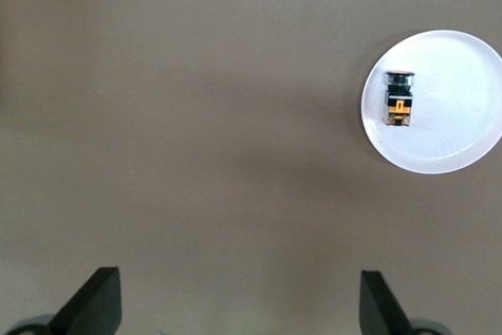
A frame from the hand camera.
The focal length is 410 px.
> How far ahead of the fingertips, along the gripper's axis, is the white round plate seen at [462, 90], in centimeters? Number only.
35.9
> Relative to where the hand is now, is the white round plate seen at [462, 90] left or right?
right
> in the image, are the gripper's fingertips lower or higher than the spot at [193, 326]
higher
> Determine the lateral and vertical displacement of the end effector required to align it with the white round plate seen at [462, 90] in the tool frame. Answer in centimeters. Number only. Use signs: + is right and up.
[25.6, 7.1]
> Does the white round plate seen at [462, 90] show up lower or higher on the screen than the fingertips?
higher
